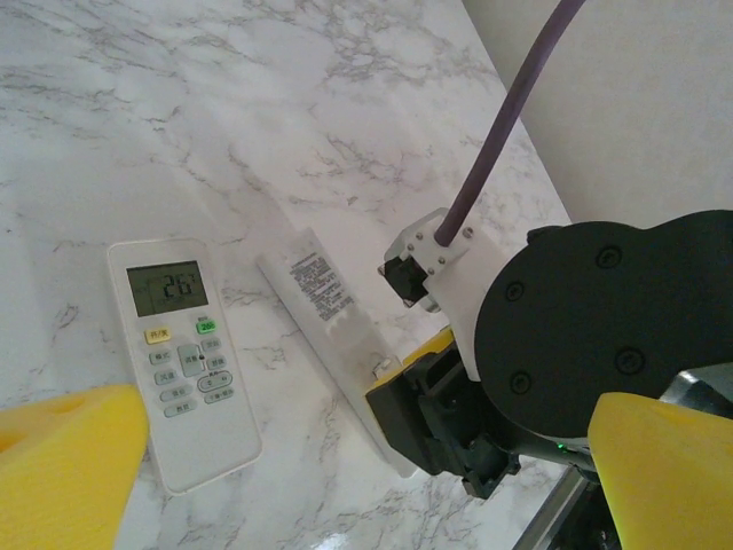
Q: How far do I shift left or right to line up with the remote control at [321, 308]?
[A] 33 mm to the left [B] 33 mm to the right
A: [A]
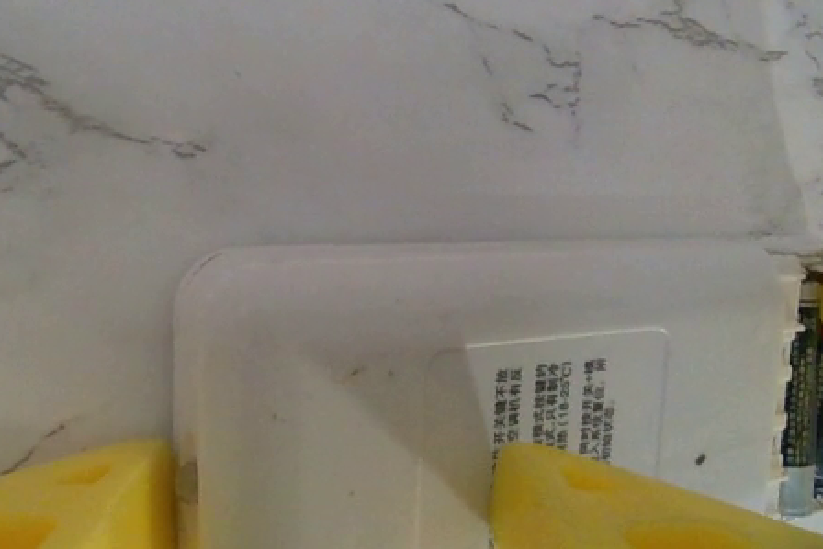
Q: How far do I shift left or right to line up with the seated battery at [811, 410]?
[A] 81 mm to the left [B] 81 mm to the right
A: [B]
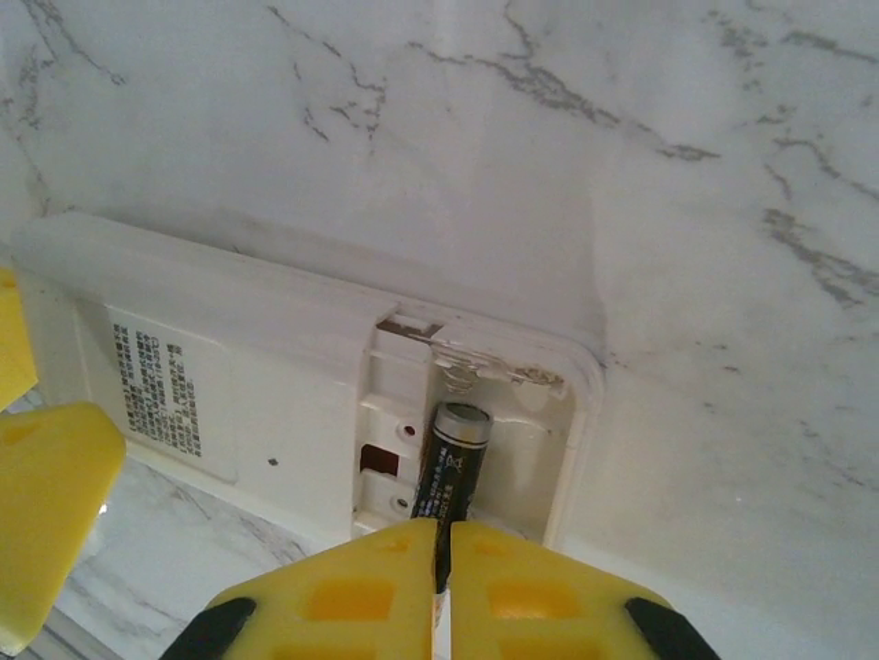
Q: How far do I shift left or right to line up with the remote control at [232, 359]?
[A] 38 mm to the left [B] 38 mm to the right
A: [A]
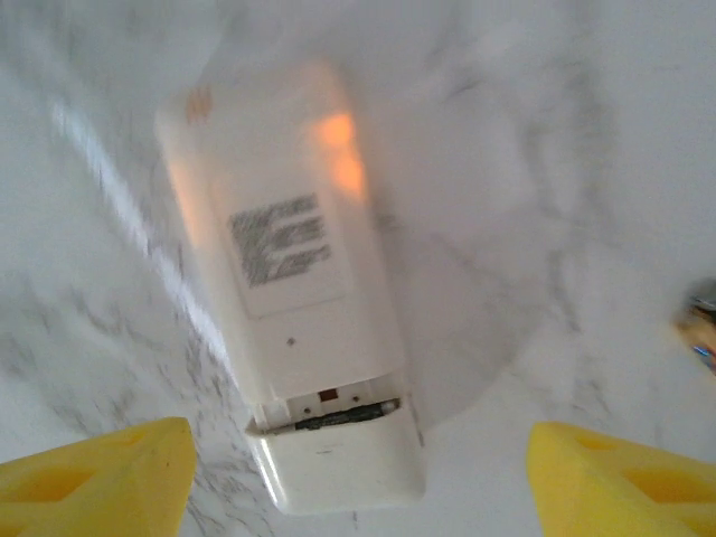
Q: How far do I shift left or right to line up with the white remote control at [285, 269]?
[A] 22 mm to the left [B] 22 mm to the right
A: [A]
